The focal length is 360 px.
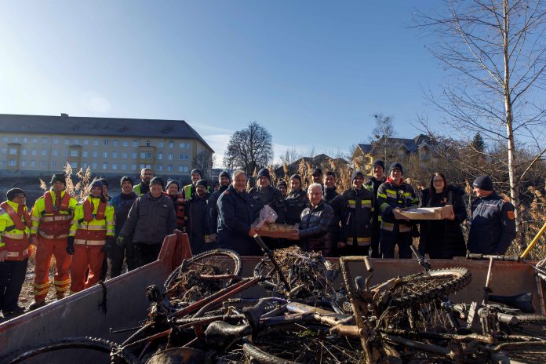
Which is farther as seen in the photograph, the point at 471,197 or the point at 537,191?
the point at 471,197

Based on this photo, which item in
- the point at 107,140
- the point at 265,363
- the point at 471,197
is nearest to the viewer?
the point at 265,363

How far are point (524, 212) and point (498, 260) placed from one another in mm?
4295

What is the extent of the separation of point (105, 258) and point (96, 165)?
6572 centimetres

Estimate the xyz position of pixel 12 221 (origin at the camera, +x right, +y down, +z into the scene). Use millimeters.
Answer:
(-3933, 599, 5516)

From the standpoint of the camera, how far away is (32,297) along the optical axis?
6.47 meters

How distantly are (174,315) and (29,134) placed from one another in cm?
7470

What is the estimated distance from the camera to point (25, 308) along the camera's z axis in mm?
5688

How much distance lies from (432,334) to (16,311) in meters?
5.84

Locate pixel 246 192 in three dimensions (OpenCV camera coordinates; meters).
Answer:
(-0.40, 0.16, 5.56)

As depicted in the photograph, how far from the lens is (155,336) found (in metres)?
2.51

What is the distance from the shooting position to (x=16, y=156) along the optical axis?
63.3 metres

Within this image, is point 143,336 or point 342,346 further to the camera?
point 143,336

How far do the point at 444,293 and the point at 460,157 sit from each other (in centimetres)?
522

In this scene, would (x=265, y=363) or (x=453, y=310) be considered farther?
(x=453, y=310)

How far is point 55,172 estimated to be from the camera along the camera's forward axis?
202 feet

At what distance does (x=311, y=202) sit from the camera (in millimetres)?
5148

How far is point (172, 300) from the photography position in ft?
11.3

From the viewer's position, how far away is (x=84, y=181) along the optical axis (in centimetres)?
906

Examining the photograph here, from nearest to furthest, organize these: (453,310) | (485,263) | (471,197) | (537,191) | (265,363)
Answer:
(265,363) → (453,310) → (485,263) → (537,191) → (471,197)

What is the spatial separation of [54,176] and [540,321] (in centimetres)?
667

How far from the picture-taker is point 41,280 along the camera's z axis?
5.79 metres

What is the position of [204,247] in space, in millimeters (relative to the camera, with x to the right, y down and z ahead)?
(-1264, 1206, 6715)
